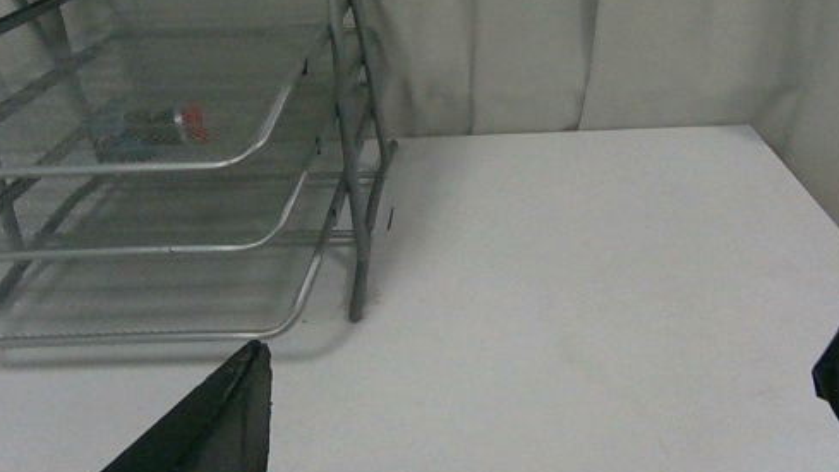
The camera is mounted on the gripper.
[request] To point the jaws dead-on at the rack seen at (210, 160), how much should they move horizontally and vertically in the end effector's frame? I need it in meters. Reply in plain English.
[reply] The in-plane displacement from the gripper axis to the rack seen at (210, 160) amounts to 0.153 m to the left and 0.107 m down.
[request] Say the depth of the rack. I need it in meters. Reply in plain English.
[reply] The camera is separated from the rack by 0.382 m.
